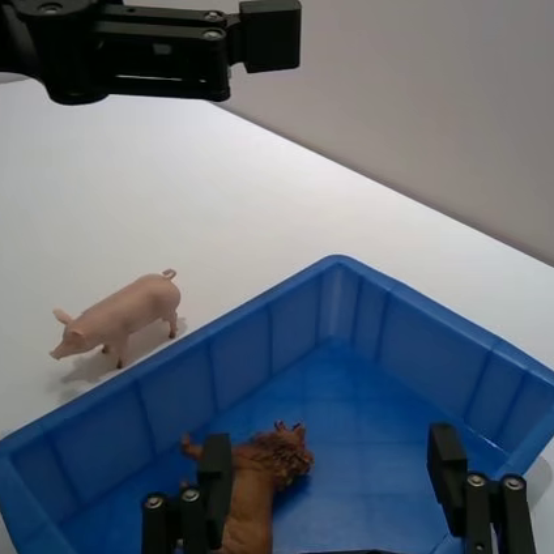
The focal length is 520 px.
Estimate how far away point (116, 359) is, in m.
0.36
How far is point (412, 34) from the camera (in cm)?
49.8
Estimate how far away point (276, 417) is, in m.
0.33
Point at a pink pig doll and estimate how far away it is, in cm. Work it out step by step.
Position in the image: (119, 318)
Edges: (50, 353), (179, 303)
Span in the image = √((179 - 50)² + (353 - 303)²) = 138 px
Physical span ≈ 8.9 cm
Depth = focal length · physical span / span in the image = 520 · 8.9 / 138 = 33.5 cm
